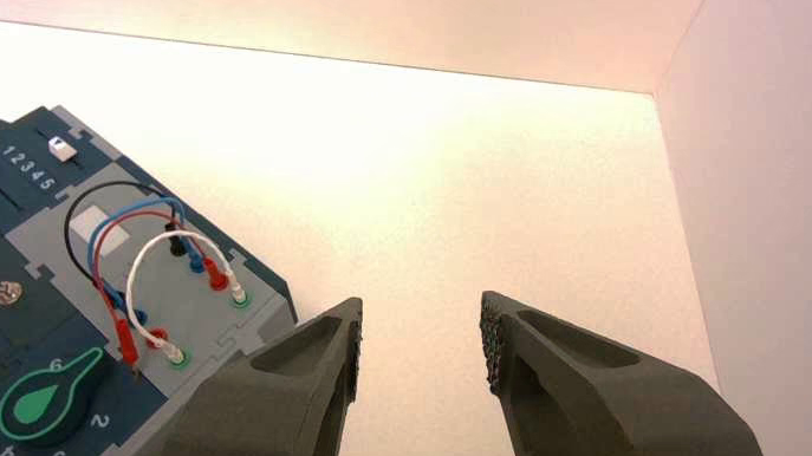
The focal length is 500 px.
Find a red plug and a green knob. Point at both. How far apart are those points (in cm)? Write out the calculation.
Red plug: at (218, 278), depth ≈ 36.5 cm
Green knob: at (47, 401), depth ≈ 29.9 cm
Difference across the image ≈ 10.5 cm
Depth difference = 36.5 − 29.9 = 6.6 cm
Straight-line distance = √(difference across the image² + depth difference²) = √(10.5² + 6.6²) = 12.4 cm
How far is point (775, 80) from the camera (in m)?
0.419
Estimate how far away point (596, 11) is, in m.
0.553
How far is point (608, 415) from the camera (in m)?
0.074
